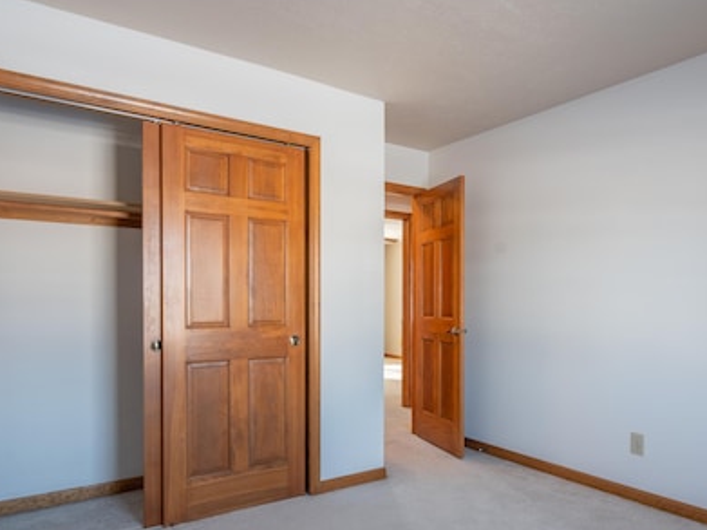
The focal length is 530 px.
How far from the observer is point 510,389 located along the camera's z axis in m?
3.96

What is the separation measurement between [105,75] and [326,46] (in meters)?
1.11

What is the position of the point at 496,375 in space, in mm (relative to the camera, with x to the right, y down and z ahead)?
(1160, 893, 4117)

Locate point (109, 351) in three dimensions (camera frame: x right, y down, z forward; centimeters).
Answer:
(-154, 58, 362)

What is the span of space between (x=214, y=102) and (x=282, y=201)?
25.7 inches

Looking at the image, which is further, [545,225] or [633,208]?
[545,225]

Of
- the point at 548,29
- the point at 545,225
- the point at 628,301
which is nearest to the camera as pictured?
the point at 548,29

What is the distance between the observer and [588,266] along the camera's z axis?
3.44 metres

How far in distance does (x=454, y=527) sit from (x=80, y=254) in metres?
2.79

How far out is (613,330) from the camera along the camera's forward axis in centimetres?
323

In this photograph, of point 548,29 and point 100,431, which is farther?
point 100,431

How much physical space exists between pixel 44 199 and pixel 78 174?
28 cm

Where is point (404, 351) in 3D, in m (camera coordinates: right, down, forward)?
(0.64, 1.07, 6.39)

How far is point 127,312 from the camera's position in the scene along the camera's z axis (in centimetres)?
369

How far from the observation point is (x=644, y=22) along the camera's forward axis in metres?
2.56

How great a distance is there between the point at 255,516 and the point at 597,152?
3099mm

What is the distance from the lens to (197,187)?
316cm

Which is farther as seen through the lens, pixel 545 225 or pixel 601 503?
pixel 545 225

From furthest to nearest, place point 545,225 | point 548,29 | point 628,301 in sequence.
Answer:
point 545,225 > point 628,301 > point 548,29

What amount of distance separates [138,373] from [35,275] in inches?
32.8

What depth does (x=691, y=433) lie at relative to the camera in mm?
2743

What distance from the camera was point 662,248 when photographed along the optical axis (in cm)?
300

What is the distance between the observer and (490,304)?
4219 millimetres
